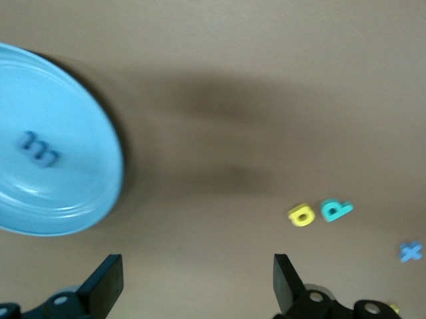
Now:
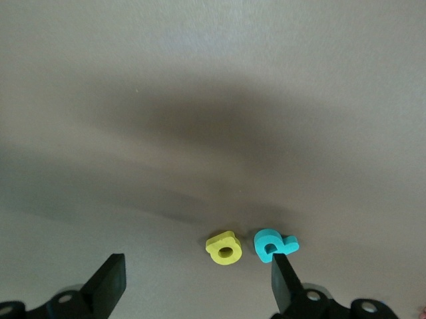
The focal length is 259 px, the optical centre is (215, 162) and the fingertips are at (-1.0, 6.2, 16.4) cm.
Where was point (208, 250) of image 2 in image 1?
[289, 217]
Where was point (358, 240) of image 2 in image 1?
[394, 199]
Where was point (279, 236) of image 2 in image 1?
[338, 202]
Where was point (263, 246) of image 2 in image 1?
[327, 210]
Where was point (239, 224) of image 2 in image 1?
[309, 198]
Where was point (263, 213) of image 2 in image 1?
[326, 188]
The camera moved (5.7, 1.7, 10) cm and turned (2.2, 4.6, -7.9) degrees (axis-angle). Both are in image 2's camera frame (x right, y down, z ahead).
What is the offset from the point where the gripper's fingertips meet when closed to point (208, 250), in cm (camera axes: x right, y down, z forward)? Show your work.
In image 1: (289, 217)
Lens distortion: small
Corrected for the turn = (289, 217) rotated by (-2.2, -4.6, 7.9) degrees = (259, 235)
Shift in x = 259 - 208 = 51 px
Pixels from centre = 259 - 215 = 44 px
Depth = (focal length * move right - pixels from centre * move ahead) / shift = (259 * 5.7 - 44 * 10) / 51 = (1476.3 - 440) / 51 = 1036.3 / 51 = 20.3 cm
Right of the camera = (x - centre x) * depth / focal length = (208 - 215) * 20.3 / 259 = -0.5 cm
Down from the camera = (y - centre y) * depth / focal length = (250 - 162) * 20.3 / 259 = 6.9 cm
From the fingertips = (right, down, depth) - fingertips = (-0.5, 6.9, 20.3) - (-1.0, 6.2, 16.4) = (0.5, 0.7, 3.9) cm
Would closing now pinch that exact spot? no
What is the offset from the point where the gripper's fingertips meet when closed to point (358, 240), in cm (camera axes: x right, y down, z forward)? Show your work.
In image 1: (394, 199)
Lens distortion: small
Corrected for the turn = (394, 199) rotated by (-2.2, -4.6, 7.9) degrees = (359, 229)
Shift in y = 229 - 240 = -11 px
Pixels from centre = 229 - 162 = 67 px
Depth = (focal length * move down - pixels from centre * move ahead) / shift = (259 * 1.7 - 67 * 10) / (-11) = (440.3 - 670) / (-11) = -229.7 / (-11) = 20.9 cm
Right of the camera: about 11.7 cm
Down from the camera: about 6.4 cm
From the fingertips = (right, down, depth) - fingertips = (11.7, 6.4, 20.9) - (-1.0, 6.2, 16.4) = (12.7, 0.2, 4.5) cm
Would closing now pinch that exact spot? no
